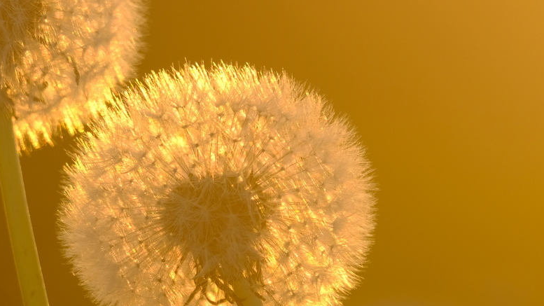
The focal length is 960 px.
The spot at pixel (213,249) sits 0.130 m from the camera.
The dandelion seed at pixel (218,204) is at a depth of 0.131 m.
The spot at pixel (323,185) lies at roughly 0.138 m from the camera.
